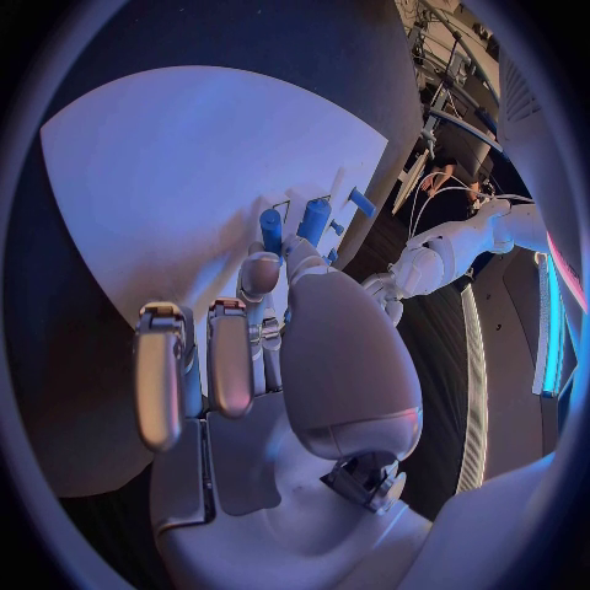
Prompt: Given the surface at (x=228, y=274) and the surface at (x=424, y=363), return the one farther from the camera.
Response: the surface at (x=424, y=363)

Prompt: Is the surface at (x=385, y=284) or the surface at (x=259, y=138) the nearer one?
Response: the surface at (x=259, y=138)

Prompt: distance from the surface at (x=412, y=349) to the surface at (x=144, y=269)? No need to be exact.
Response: about 1403 millimetres

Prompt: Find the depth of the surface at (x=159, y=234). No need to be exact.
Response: about 69 millimetres

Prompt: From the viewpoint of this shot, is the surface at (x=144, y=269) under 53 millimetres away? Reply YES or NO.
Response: NO

